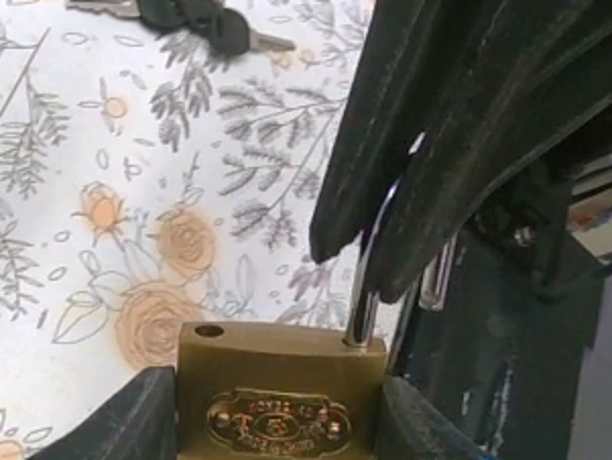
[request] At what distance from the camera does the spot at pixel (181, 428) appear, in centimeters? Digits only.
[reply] 14.0
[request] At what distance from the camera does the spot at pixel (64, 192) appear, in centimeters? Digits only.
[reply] 31.4
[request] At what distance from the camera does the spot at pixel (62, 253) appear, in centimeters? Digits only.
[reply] 30.4
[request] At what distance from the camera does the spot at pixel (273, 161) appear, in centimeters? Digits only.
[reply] 38.2
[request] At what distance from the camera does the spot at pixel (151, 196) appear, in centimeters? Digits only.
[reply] 33.6
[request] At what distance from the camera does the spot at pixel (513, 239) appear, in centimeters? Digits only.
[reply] 45.8
